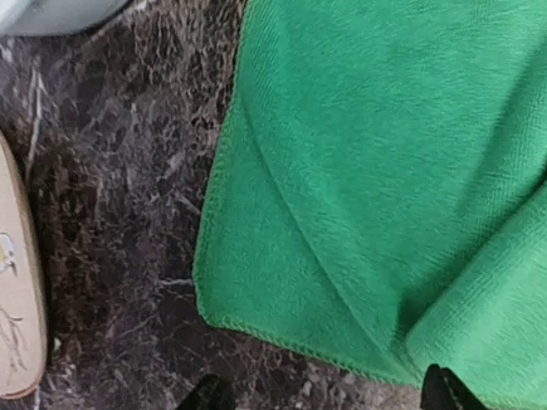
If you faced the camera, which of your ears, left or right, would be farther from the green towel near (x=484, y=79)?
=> Right
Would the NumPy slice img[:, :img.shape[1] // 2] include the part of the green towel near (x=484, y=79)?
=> No
